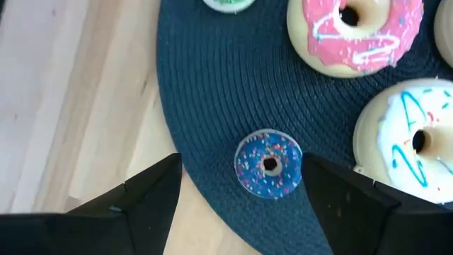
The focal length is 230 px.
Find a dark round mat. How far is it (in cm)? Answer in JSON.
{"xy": [213, 93], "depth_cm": 17.9}
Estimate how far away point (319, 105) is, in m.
0.175
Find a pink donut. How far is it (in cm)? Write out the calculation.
Position in the image: (354, 32)
Edges: (290, 38), (413, 38)
Size in pixels = 413 - 290 = 123 px
Physical size ≈ 7.6 cm
Depth = focal length * physical size / size in pixels = 230 * 7.6 / 123 = 14.2 cm
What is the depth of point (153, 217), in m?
0.073
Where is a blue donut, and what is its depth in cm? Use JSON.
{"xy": [268, 163], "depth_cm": 17.1}
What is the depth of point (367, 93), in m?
0.172
